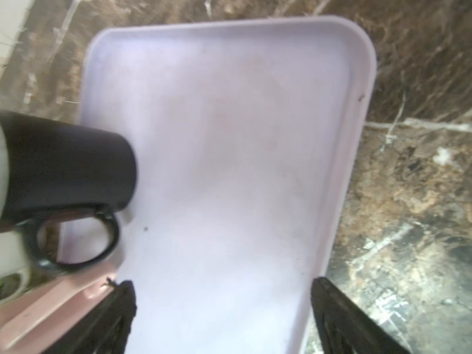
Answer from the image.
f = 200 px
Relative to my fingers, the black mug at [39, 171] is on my left.
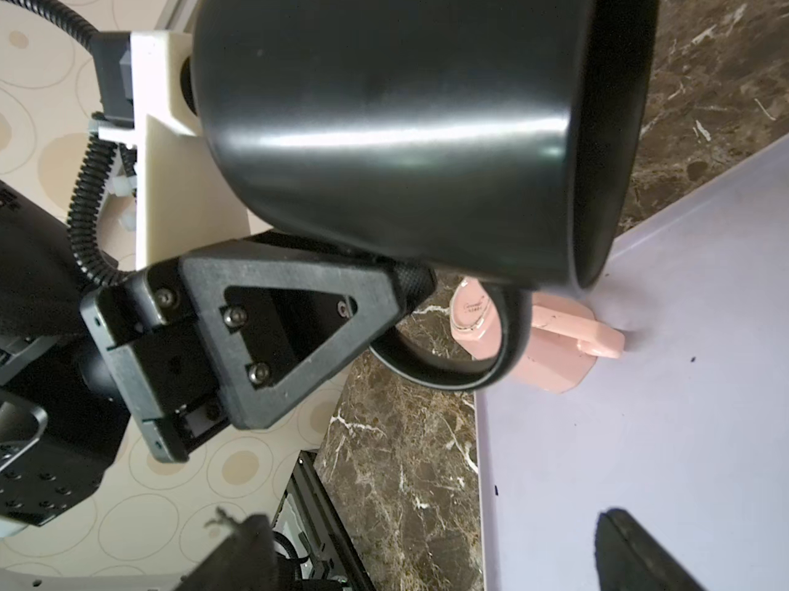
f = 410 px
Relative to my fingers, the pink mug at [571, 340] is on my right.
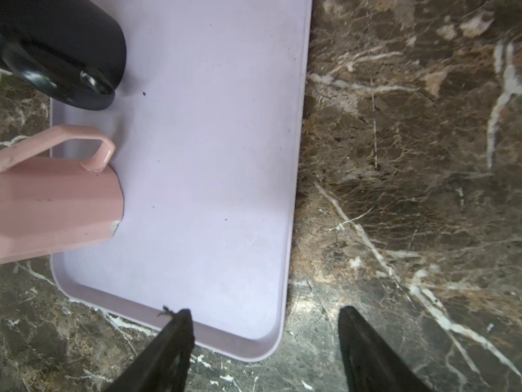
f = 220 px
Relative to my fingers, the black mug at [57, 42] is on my left.
